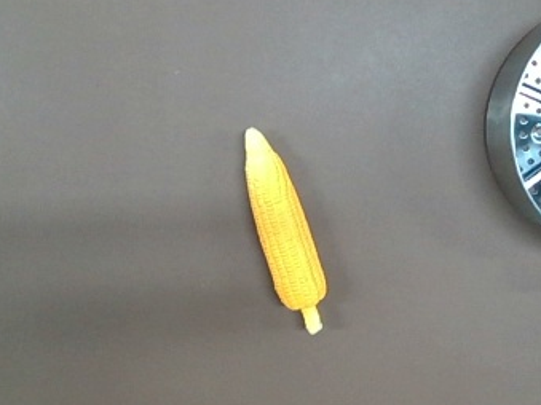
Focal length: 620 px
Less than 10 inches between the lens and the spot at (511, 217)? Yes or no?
No.
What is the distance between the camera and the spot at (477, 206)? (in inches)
23.8 inches.
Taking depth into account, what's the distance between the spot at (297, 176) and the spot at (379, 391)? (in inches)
9.5 inches.
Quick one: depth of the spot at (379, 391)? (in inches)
25.1 inches.
